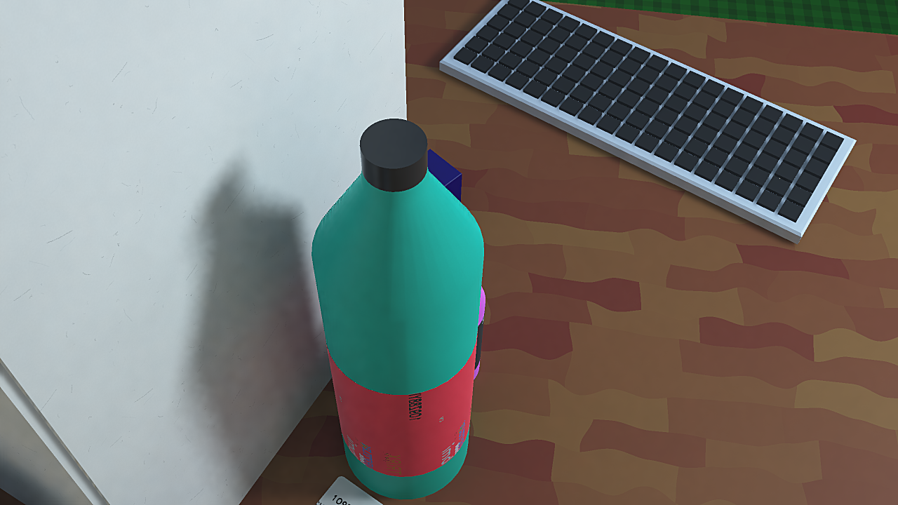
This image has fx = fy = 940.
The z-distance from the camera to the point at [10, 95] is 30.5 centimeters.
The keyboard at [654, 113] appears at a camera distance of 83.9 centimeters.
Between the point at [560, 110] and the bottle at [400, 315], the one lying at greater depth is the point at [560, 110].
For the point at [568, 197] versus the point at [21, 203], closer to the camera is the point at [21, 203].
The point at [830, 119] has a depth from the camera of 86.0 centimeters.
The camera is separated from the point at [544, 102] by 84.7 centimeters.
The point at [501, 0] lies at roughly 92.9 centimeters from the camera.
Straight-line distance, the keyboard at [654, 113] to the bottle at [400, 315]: 46.6 centimeters.
